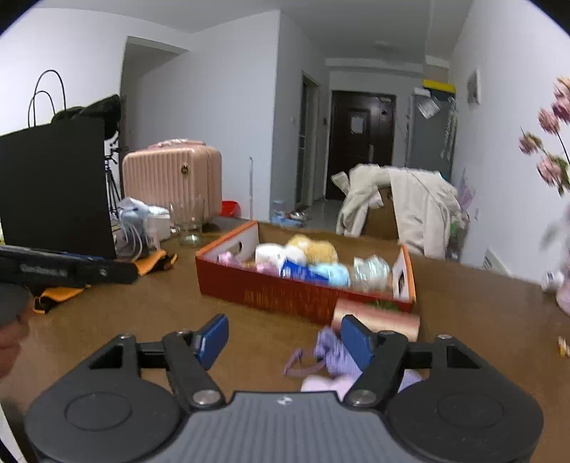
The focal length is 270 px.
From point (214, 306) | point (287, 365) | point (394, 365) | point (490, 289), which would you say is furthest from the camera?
point (490, 289)

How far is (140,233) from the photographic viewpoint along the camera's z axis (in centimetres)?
59.6

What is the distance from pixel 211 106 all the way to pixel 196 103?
27.6 centimetres

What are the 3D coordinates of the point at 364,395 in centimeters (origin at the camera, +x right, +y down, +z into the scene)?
(1.9, 3.3, 5.5)

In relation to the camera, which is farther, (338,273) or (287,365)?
(338,273)

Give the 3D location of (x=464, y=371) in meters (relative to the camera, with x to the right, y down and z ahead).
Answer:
(0.052, 0.033, 0.059)

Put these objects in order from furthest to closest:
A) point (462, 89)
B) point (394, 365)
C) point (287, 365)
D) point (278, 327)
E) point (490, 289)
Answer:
point (462, 89)
point (490, 289)
point (278, 327)
point (287, 365)
point (394, 365)

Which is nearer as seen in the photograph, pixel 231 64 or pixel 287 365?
pixel 287 365

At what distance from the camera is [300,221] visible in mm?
3175

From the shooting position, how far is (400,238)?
3.520 ft

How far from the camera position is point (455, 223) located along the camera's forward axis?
5.375 feet

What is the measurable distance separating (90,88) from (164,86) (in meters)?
1.451

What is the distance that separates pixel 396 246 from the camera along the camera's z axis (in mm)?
500

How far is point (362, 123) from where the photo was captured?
4.141 metres

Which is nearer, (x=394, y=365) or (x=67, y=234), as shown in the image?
(x=394, y=365)

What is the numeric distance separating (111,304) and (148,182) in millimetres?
433

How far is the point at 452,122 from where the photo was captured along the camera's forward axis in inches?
86.57

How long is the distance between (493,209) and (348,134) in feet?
11.987

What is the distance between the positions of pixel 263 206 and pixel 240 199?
0.308 meters

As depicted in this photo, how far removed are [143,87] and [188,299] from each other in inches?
168.31

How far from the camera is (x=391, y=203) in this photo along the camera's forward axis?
3.614 feet

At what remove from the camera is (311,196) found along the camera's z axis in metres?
4.308

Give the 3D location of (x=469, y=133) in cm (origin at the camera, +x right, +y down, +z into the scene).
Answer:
(162.3, -110.3, 173.6)
